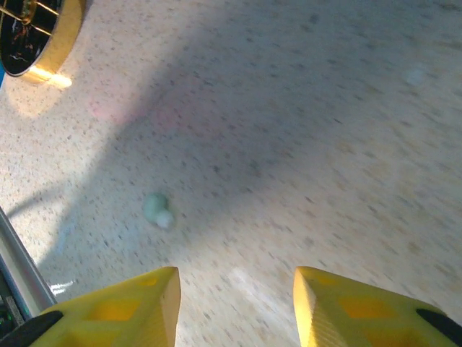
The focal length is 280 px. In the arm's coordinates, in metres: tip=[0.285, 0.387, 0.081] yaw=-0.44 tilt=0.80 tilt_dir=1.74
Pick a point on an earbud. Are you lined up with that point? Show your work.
Earbud: pixel (157, 210)
Spot straight below the gripper: (300, 259)
Offset right in the image ≈ -0.095 m
Offset up in the image ≈ 0.028 m
Image right, in the arm's axes = (cos(yaw), sin(yaw)) = (cos(-0.44), sin(-0.44)) = (0.905, -0.426)
Image up, in the arm's axes = (-sin(yaw), cos(yaw)) = (0.426, 0.905)
Move = offset right * image right + offset up * image up = -0.095 * (0.905, -0.426) + 0.028 * (0.426, 0.905) = (-0.074, 0.066) m
Target = tip + move = (0.285, 0.387) + (-0.074, 0.066) = (0.211, 0.453) m
Length of the move = sqrt((-0.074)^2 + 0.066^2) = 0.099 m
Lined up (within 0.02 m)? 0.099 >= 0.02, so no
